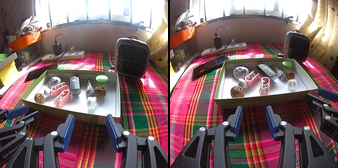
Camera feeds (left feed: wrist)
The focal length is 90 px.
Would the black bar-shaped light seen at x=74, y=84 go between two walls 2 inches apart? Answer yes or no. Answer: Yes.
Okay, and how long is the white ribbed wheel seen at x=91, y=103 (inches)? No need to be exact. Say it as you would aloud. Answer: One inch.
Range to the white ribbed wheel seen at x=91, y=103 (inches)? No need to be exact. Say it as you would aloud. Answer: Seven inches.
